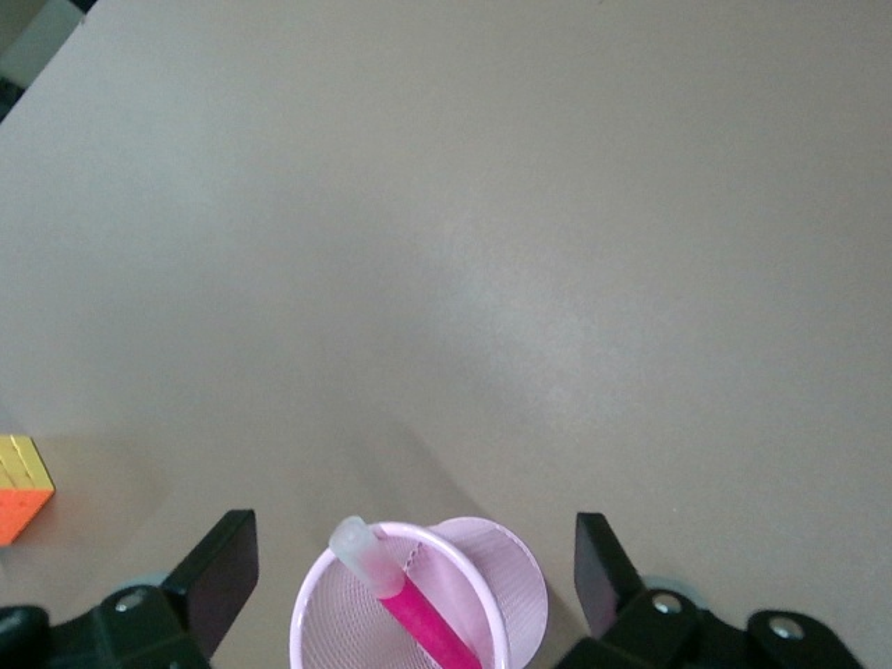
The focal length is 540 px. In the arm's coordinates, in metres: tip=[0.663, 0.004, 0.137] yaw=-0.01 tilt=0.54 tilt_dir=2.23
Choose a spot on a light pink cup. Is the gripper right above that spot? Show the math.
Light pink cup: at (471, 567)
Where the gripper would land: (520, 533)
Gap right in the picture: about 0.003 m
Gap up in the picture: about -0.010 m
Picture right, in the arm's axes = (cos(yaw), sin(yaw)) = (cos(-0.01), sin(-0.01)) = (1.000, -0.010)
Picture up, in the arm's axes = (-sin(yaw), cos(yaw)) = (0.010, 1.000)
Move = gap right * picture right + gap up * picture up = 0.003 * (1.000, -0.010) + (-0.010) * (0.010, 1.000) = (0.003, -0.010) m
Goal = tip + move = (0.663, 0.004) + (0.003, -0.010) = (0.666, -0.006) m
Length of the move = sqrt(0.003^2 + (-0.010)^2) = 0.010 m
Lined up (within 0.02 m)? 0.010 < 0.02, so yes
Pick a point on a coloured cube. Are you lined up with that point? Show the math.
Coloured cube: at (25, 487)
Where the gripper would land: (520, 533)
Gap right in the picture: about -0.366 m
Gap up in the picture: about 0.036 m
Picture right, in the arm's axes = (cos(yaw), sin(yaw)) = (cos(-0.01), sin(-0.01)) = (1.000, -0.010)
Picture up, in the arm's axes = (-sin(yaw), cos(yaw)) = (0.010, 1.000)
Move = gap right * picture right + gap up * picture up = -0.366 * (1.000, -0.010) + 0.036 * (0.010, 1.000) = (-0.366, 0.040) m
Goal = tip + move = (0.663, 0.004) + (-0.366, 0.040) = (0.297, 0.044) m
Length of the move = sqrt((-0.366)^2 + 0.040^2) = 0.368 m
Lined up (within 0.02 m)? 0.368 >= 0.02, so no
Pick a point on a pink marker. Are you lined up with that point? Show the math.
Pink marker: at (354, 542)
Where the gripper would land: (520, 533)
Gap right in the picture: about -0.035 m
Gap up in the picture: about 0.000 m
Picture right, in the arm's axes = (cos(yaw), sin(yaw)) = (cos(-0.01), sin(-0.01)) = (1.000, -0.010)
Picture up, in the arm's axes = (-sin(yaw), cos(yaw)) = (0.010, 1.000)
Move = gap right * picture right + gap up * picture up = -0.035 * (1.000, -0.010) + 0.000 * (0.010, 1.000) = (-0.035, 0.000) m
Goal = tip + move = (0.663, 0.004) + (-0.035, 0.000) = (0.628, 0.004) m
Length of the move = sqrt((-0.035)^2 + 0.000^2) = 0.035 m
Lined up (within 0.02 m)? 0.035 >= 0.02, so no
